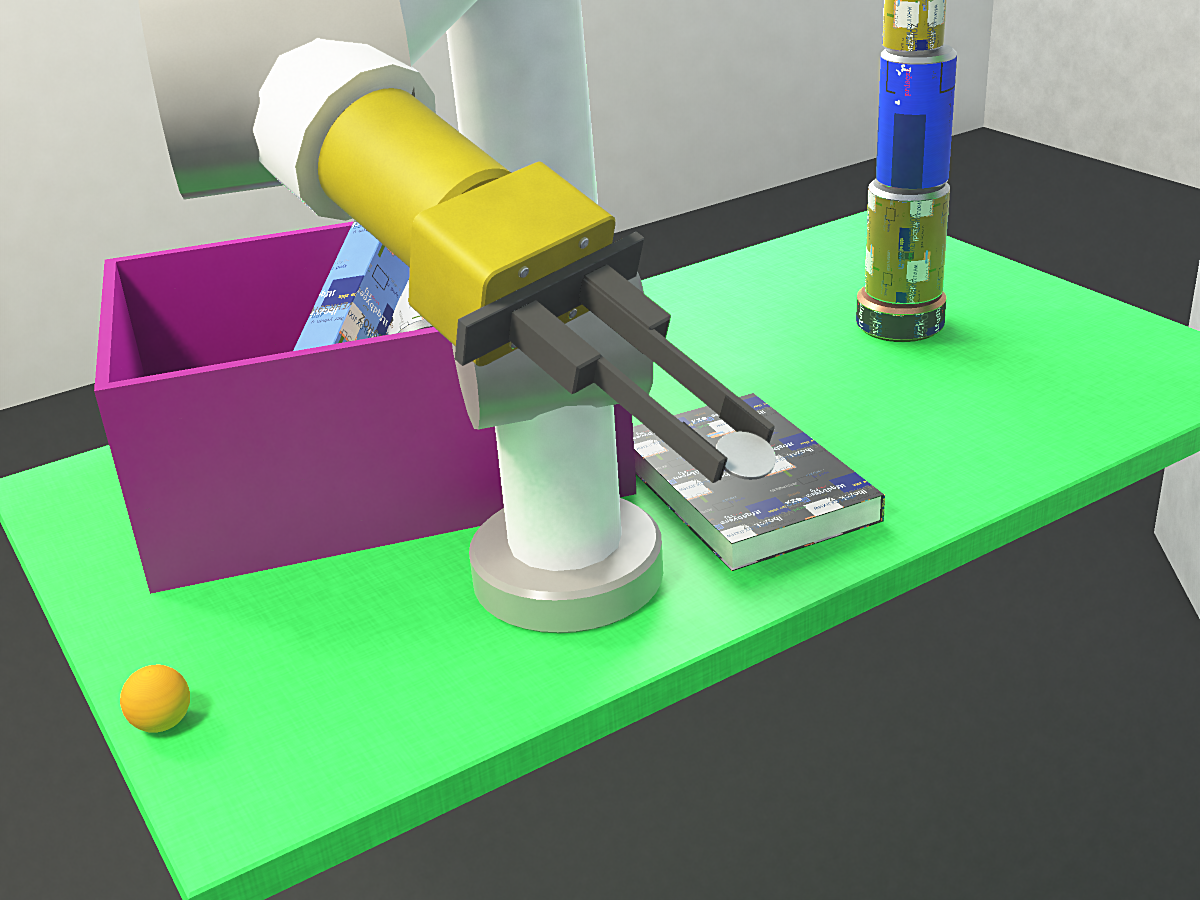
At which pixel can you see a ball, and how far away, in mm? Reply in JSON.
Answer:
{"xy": [155, 698], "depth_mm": 857}

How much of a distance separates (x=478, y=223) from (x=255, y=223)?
9.812ft

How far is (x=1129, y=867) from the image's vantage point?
1841 mm

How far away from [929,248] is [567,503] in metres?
0.523

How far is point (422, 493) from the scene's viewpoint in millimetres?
1043

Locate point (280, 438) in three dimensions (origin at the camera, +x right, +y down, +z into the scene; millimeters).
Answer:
(-231, -8, 989)

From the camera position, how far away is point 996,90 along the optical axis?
4586mm

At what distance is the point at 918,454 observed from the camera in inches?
44.32

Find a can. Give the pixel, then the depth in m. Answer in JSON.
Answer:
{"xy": [915, 120], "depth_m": 1.210}

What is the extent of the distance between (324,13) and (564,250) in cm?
16.7

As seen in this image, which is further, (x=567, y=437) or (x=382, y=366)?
(x=382, y=366)

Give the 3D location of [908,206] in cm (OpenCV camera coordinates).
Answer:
(28.0, -22.1, 124.3)

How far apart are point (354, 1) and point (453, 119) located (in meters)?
3.050

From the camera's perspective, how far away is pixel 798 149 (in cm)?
427.5

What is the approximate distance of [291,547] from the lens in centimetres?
103.3

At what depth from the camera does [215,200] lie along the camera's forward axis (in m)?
3.331

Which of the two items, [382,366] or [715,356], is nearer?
[382,366]

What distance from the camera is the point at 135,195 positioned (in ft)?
10.572

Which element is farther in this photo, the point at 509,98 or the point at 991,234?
the point at 991,234
